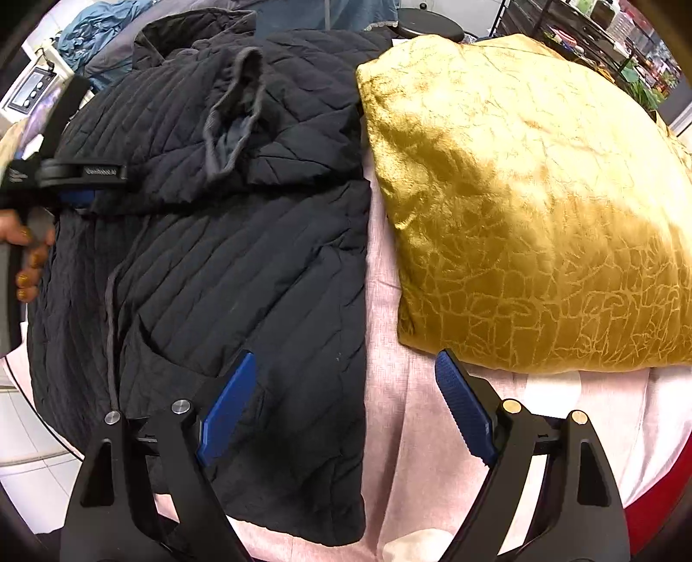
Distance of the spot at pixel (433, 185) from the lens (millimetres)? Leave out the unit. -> 119
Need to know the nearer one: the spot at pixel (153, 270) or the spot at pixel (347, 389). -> spot at pixel (347, 389)
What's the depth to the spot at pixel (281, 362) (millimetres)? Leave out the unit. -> 142
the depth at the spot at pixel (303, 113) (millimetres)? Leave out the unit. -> 176
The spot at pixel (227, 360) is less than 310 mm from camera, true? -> yes
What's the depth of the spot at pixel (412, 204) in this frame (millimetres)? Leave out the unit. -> 129
